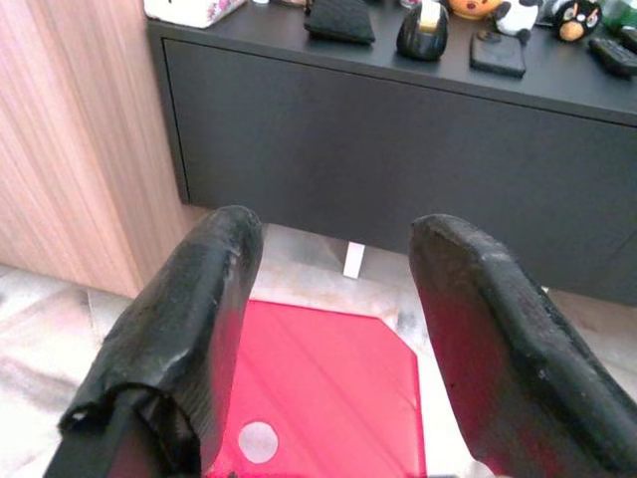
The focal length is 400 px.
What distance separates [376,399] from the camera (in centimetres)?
33.5

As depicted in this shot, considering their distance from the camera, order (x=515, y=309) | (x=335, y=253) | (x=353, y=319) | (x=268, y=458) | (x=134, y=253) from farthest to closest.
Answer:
(x=335, y=253)
(x=134, y=253)
(x=353, y=319)
(x=268, y=458)
(x=515, y=309)

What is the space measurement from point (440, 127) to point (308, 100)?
20.1 cm

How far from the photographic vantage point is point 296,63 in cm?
57.3

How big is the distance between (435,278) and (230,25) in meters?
0.63

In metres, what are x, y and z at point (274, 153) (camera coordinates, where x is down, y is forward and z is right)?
(-0.133, 0.682, -0.073)

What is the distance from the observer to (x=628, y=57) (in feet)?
2.02

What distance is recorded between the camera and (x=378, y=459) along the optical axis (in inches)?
11.85

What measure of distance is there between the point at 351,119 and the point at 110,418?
59.5 centimetres

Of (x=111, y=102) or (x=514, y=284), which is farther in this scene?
(x=111, y=102)

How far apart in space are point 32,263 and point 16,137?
34.6 centimetres

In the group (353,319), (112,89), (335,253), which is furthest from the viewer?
(335,253)

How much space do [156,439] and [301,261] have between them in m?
0.97

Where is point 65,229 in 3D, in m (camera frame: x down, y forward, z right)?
(-0.004, 0.685, -0.432)

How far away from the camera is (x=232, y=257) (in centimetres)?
7.2

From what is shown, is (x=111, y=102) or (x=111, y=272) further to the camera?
(x=111, y=272)

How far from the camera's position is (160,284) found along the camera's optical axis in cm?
6.3

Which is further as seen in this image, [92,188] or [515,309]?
[92,188]

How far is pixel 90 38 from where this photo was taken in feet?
1.60

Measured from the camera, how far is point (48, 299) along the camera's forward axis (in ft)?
2.88

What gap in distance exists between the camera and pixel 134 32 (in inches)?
22.05

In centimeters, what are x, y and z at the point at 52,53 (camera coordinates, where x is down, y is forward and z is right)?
(-20.0, 44.9, -29.7)

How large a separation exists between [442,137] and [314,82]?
207mm
